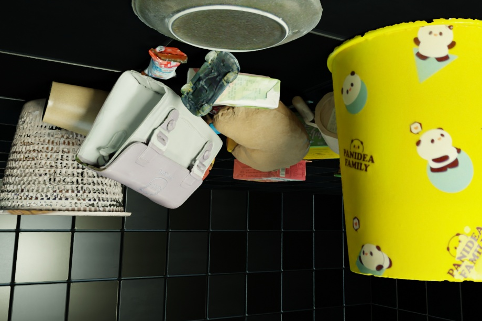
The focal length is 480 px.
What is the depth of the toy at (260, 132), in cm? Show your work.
Opposite edges: (213, 125), (304, 125)
Actual size ≈ 15.1 cm
Size in the image = 304 - 213 = 91 px
Depth = focal length × actual size / size in the image = 480 × 15.1 / 91 = 79.6 cm
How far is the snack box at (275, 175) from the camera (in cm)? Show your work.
Opposite edges: (233, 170), (306, 171)
Actual size ≈ 15.1 cm
Size in the image = √((306 - 233)² + (171 - 170)²) = 73 px
Depth = focal length × actual size / size in the image = 480 × 15.1 / 73 = 99.3 cm
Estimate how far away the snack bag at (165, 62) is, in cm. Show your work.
Opposite edges: (149, 62), (186, 62)
Actual size ≈ 4.5 cm
Size in the image = 186 - 149 = 37 px
Depth = focal length × actual size / size in the image = 480 × 4.5 / 37 = 58.4 cm
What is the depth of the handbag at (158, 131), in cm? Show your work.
Opposite edges: (100, 108), (210, 167)
Actual size ≈ 18.2 cm
Size in the image = √((210 - 100)² + (167 - 108)²) = 125 px
Depth = focal length × actual size / size in the image = 480 × 18.2 / 125 = 69.9 cm
